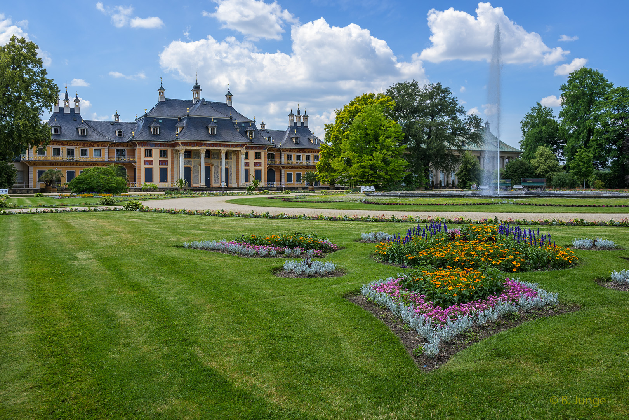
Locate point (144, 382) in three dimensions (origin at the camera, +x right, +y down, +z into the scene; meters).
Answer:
(-1.54, 1.57, 3.54)

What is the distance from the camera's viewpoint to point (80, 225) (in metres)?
13.9

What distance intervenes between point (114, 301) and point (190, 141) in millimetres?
55814

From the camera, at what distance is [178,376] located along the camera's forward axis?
364cm

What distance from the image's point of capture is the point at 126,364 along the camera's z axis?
3.85 m

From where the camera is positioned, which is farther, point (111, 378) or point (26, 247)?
point (26, 247)

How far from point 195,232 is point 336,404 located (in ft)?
32.1

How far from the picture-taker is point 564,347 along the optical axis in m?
4.02

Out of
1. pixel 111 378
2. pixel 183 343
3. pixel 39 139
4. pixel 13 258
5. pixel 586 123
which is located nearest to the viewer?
pixel 111 378

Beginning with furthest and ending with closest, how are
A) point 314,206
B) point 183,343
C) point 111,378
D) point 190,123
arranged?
1. point 190,123
2. point 314,206
3. point 183,343
4. point 111,378

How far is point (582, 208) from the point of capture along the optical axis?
19.3 m

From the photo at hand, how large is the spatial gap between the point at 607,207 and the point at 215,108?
58832 mm

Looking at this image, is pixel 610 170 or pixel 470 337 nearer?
pixel 470 337

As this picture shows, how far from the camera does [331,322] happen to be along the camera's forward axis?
15.8 feet

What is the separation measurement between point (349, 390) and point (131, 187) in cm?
6040

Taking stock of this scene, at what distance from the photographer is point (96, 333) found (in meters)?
4.54

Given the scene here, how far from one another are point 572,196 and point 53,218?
32818mm

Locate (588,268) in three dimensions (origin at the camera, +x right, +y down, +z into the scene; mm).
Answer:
(4875, 1041, 6953)

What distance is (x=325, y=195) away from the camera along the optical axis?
127 feet

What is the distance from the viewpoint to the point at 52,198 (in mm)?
32938

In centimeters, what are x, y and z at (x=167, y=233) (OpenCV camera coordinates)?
(-447, 73, 1189)

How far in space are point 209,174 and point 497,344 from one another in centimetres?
6215

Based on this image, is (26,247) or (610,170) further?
(610,170)
